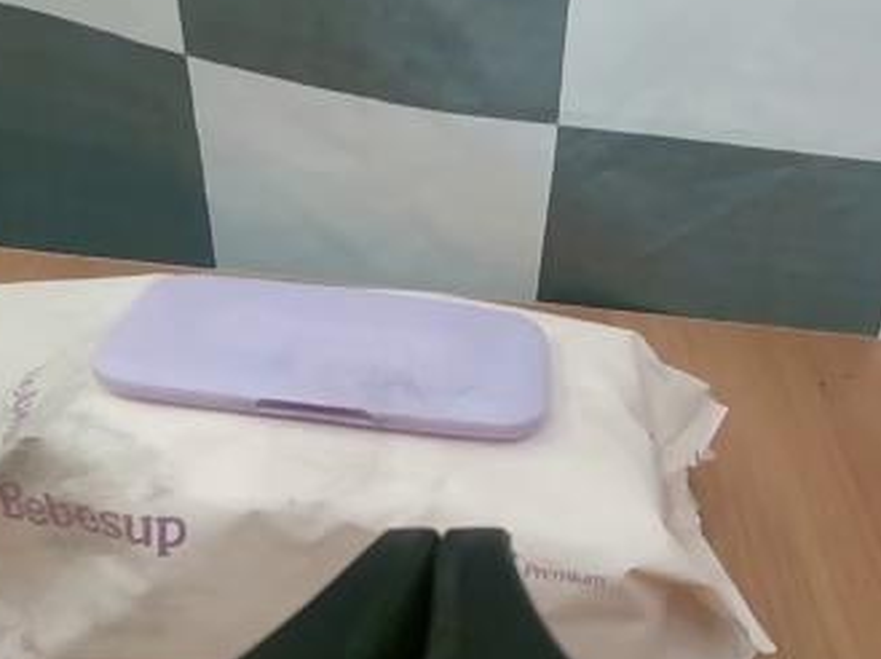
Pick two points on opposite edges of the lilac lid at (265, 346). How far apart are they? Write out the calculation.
Physical span ≈ 10.8 cm
Endpoints: (113, 328), (549, 380)
Span in the image = √((549 − 113)² + (380 − 328)²) = 439 px
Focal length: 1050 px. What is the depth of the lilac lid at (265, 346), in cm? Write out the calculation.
Distance = focal length × physical span ÷ span in the image = 1050 × 10.8 ÷ 439 = 25.8 cm
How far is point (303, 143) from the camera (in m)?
0.425
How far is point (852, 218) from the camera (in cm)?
44.8
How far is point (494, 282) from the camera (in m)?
0.450
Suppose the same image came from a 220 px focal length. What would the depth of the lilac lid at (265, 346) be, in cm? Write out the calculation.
Distance = focal length × physical span ÷ span in the image = 220 × 10.8 ÷ 439 = 5.4 cm
